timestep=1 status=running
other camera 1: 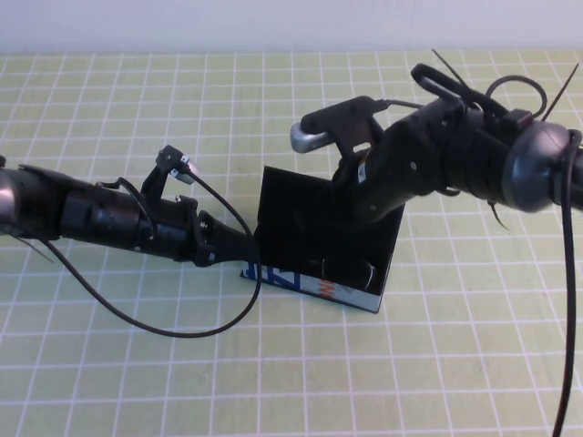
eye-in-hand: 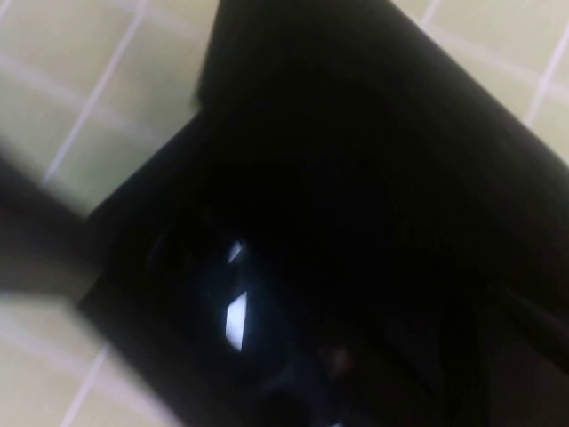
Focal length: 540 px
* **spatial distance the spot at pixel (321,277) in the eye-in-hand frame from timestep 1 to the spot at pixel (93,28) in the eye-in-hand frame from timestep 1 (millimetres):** 130
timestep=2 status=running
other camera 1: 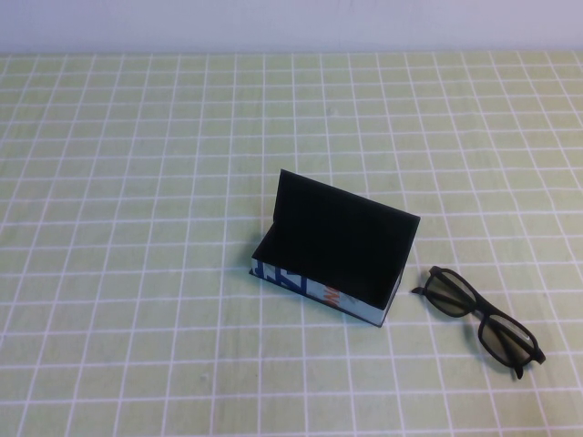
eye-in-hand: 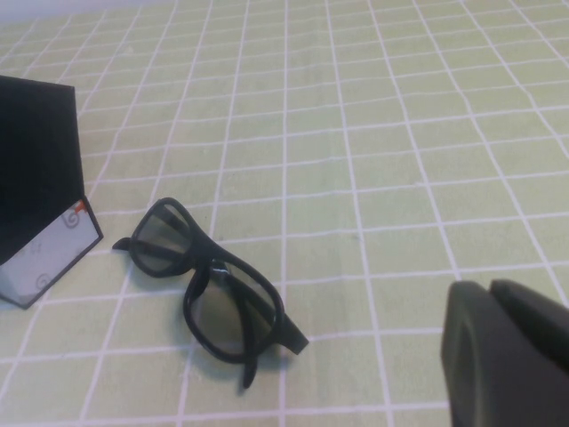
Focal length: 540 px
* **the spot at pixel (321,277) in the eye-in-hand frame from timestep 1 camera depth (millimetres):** 176
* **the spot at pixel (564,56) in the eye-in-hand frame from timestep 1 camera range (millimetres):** 193
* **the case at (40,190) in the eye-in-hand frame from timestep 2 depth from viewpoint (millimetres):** 343
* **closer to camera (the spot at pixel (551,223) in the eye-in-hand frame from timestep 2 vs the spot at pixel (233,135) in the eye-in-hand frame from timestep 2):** spot at pixel (551,223) in the eye-in-hand frame from timestep 2
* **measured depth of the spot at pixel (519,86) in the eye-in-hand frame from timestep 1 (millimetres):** 192
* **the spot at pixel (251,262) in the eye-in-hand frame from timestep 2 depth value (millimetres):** 339
